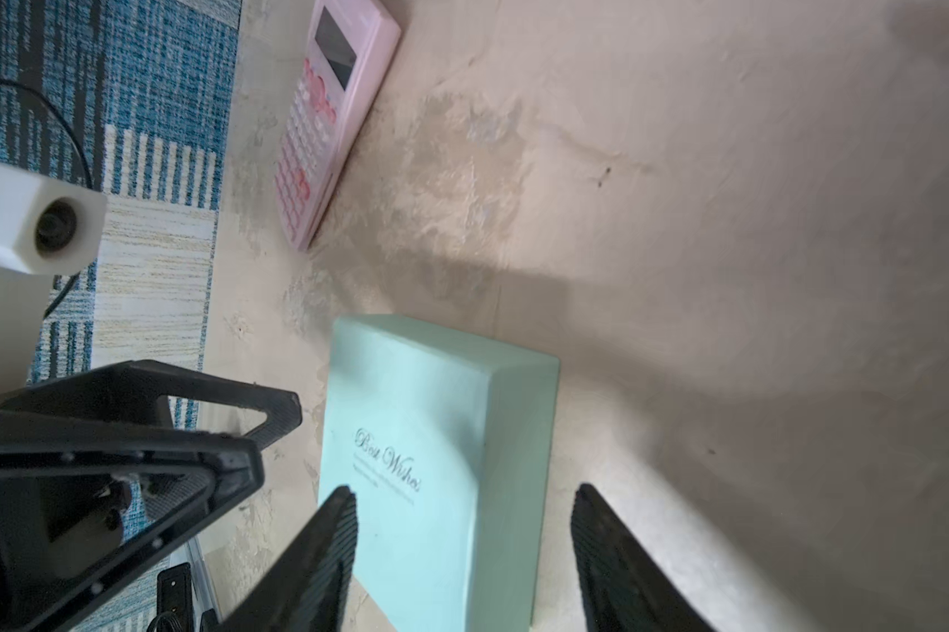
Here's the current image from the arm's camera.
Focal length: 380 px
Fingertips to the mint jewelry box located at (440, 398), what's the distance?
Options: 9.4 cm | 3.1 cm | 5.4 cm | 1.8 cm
3.1 cm
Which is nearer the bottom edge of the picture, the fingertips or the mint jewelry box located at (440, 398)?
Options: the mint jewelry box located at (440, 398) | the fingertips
the fingertips
